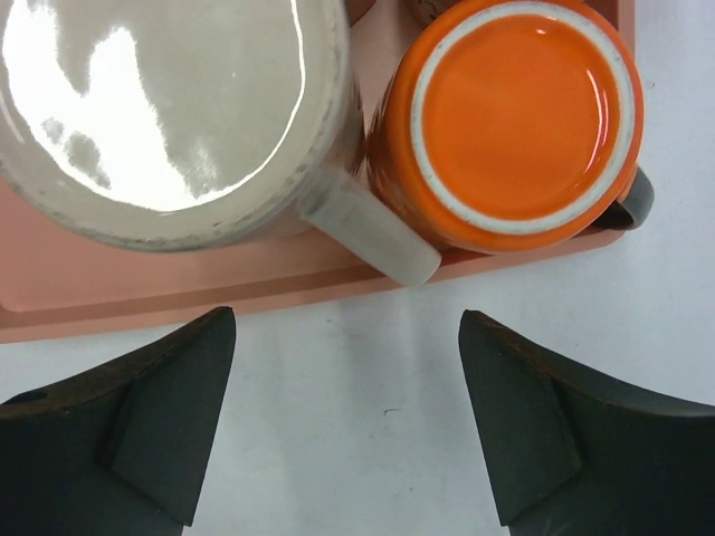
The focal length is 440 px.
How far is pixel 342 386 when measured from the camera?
0.255 metres

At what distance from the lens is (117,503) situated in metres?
0.077

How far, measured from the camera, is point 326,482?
0.874 feet

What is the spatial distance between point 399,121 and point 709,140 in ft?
0.664

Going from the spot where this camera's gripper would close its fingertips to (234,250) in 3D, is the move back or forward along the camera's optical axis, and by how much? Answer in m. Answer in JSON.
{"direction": "forward", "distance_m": 0.078}

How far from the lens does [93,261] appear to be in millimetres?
227

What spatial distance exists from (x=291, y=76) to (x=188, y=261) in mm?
169

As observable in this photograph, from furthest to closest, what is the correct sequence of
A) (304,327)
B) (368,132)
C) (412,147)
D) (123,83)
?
(304,327) > (368,132) > (412,147) > (123,83)

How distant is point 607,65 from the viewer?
0.129m

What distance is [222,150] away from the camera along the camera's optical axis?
0.082 meters

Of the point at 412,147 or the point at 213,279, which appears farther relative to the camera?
the point at 213,279

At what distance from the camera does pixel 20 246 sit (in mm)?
226

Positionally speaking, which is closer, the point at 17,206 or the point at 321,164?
the point at 321,164

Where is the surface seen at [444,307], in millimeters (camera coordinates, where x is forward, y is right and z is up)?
(247, 50, -23)

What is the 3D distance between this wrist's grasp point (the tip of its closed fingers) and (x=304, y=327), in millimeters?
104

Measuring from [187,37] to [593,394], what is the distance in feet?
0.317

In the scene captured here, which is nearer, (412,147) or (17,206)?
(412,147)

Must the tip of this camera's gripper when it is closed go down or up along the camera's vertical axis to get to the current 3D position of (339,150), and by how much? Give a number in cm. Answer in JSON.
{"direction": "up", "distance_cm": 4.5}

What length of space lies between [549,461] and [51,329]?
0.736 ft

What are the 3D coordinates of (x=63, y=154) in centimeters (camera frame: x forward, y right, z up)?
(8.2, -5.5, 2.1)

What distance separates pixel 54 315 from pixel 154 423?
171mm

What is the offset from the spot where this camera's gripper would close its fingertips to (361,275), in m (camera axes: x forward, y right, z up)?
(0.067, 0.006, 0.014)

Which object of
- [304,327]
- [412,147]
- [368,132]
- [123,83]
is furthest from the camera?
[304,327]

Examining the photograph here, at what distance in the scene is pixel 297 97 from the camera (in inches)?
3.16

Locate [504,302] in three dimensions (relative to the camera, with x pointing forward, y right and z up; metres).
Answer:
(0.247, 0.084, -0.020)

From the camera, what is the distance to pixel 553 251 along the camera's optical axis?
207mm

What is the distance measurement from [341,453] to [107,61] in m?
0.240
